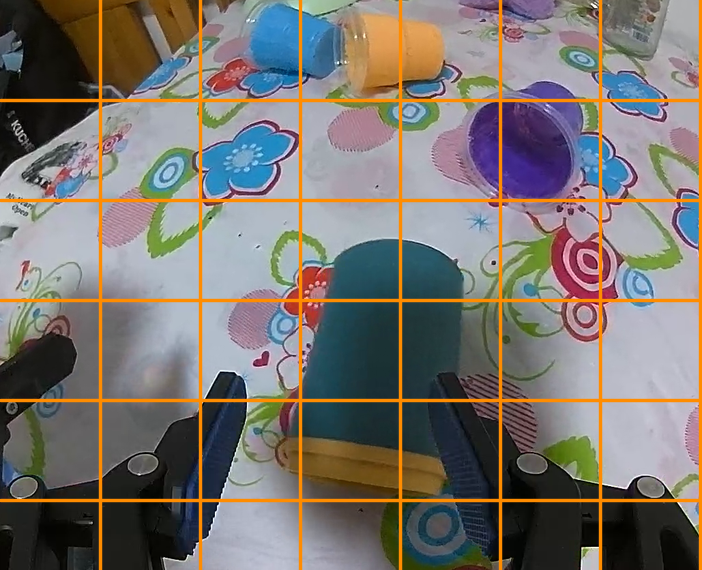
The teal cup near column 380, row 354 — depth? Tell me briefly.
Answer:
140 millimetres, roughly.
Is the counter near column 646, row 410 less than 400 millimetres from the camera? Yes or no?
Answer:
Yes
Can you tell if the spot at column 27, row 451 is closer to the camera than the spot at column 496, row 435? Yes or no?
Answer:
No
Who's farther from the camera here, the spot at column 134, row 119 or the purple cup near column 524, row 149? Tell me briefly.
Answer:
The spot at column 134, row 119.
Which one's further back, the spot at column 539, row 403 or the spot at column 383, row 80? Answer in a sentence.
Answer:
It would be the spot at column 383, row 80.
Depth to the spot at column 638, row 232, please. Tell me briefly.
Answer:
About 233 millimetres from the camera.
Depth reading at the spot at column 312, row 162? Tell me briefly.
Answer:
Roughly 298 millimetres.
